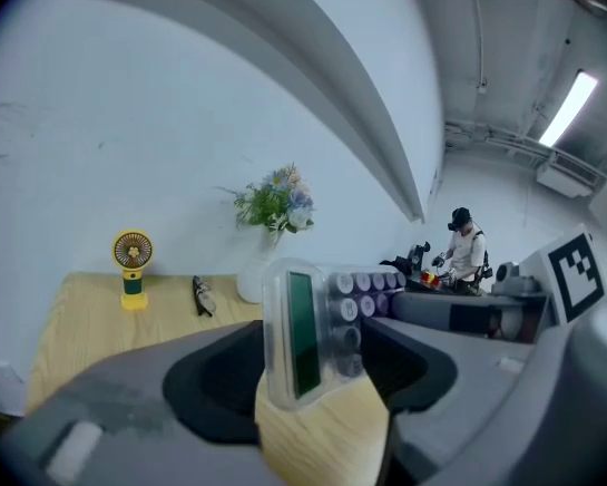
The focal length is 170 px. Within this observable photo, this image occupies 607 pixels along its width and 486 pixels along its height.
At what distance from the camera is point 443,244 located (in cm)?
240.2

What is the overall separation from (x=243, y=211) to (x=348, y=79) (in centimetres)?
56.7

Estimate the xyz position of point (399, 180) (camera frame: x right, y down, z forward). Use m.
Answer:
(0.791, -0.516, 1.207)

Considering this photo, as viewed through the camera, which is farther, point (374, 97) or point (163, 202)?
point (374, 97)

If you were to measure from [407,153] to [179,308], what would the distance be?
1.159m

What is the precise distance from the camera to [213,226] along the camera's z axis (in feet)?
1.365

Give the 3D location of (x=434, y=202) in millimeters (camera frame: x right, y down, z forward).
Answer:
(2399, -719, 2516)

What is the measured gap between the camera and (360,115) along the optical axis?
592 mm

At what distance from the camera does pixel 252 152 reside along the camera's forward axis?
40.6 cm

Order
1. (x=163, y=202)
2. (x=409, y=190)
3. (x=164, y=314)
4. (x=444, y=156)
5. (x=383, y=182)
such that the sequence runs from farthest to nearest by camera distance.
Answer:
(x=444, y=156) > (x=409, y=190) > (x=383, y=182) > (x=163, y=202) > (x=164, y=314)

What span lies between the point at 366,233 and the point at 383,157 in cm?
52.8

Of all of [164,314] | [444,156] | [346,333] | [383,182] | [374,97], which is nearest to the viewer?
[346,333]

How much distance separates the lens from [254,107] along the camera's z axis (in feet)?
1.154

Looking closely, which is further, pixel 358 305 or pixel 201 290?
pixel 201 290

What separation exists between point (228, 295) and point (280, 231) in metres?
0.213

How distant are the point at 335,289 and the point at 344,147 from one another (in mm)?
712

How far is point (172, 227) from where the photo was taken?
343 mm

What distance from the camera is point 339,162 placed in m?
0.661

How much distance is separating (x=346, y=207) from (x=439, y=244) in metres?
2.711

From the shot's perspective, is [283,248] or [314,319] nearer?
[314,319]

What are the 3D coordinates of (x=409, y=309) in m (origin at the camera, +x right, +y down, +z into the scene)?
(0.081, 0.052, 0.112)

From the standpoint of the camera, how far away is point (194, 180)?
1.113 ft

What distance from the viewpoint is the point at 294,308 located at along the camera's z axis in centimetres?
10.5
